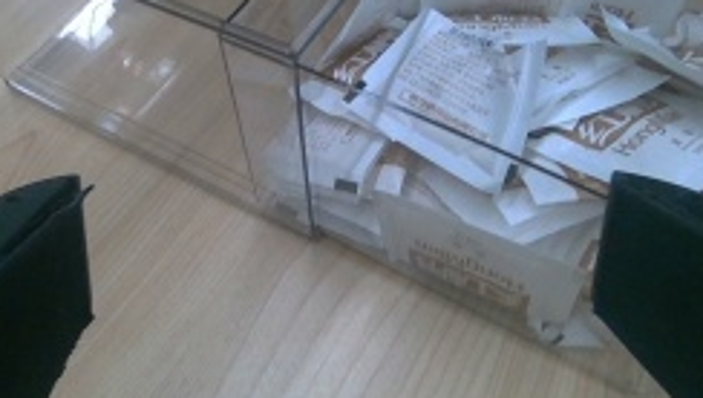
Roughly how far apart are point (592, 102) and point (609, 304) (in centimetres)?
13.9

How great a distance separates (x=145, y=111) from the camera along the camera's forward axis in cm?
25.0

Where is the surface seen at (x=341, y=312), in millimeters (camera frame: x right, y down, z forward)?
(-5, 44, 245)

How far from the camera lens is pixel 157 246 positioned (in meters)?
0.26

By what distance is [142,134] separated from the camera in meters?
0.28

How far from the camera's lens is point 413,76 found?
0.746ft

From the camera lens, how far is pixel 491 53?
225 mm

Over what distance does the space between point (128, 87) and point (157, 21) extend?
0.06 m

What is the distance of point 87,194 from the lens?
0.27 metres

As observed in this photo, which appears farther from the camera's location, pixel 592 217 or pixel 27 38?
pixel 27 38

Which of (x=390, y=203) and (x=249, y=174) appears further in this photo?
(x=249, y=174)

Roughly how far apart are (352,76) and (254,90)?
5.8 cm

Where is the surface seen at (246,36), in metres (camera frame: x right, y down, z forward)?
(-0.030, -0.046, 0.173)

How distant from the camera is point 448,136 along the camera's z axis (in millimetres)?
217

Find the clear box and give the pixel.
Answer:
[96,10]

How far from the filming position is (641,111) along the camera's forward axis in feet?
0.74

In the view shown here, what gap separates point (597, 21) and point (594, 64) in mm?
47

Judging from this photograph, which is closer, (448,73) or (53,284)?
(53,284)
